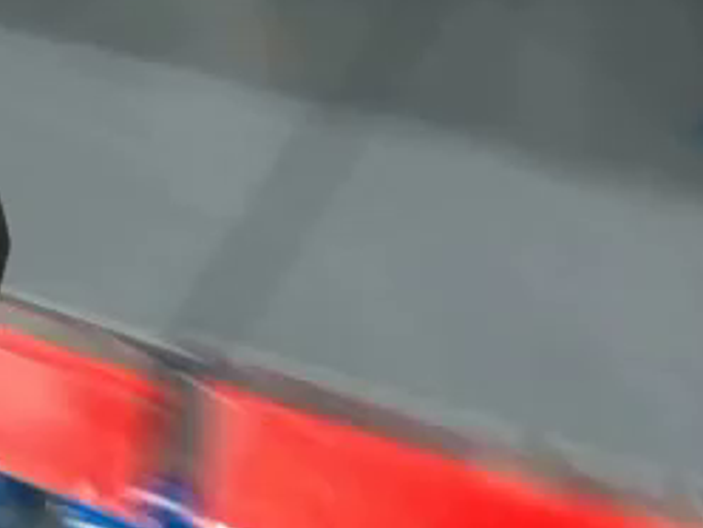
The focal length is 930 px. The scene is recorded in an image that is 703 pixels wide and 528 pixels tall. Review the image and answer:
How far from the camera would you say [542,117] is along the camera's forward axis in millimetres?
352

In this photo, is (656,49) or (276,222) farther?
(656,49)

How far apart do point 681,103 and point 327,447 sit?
202 millimetres

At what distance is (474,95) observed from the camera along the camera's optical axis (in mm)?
359

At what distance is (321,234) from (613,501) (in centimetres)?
11.8

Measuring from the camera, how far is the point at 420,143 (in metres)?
0.336

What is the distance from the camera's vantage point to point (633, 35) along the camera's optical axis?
39.8 cm

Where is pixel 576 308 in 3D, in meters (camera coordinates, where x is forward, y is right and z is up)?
(0.280, 0.067, -0.013)

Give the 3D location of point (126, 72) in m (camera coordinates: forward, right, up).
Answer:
(0.357, -0.088, 0.075)

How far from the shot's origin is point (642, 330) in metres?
0.274

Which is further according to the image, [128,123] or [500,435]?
[128,123]

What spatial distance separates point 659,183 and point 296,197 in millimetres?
126

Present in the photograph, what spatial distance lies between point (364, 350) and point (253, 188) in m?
0.079

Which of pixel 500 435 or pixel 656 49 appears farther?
pixel 656 49

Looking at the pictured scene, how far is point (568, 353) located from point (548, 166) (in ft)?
0.289

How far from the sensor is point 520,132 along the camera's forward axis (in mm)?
344

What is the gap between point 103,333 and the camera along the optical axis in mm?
267

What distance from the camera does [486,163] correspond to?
0.330m

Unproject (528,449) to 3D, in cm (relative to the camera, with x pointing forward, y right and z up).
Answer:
(24.4, 4.6, -4.8)

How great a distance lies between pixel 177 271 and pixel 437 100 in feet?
0.430

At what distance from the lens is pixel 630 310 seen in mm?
280
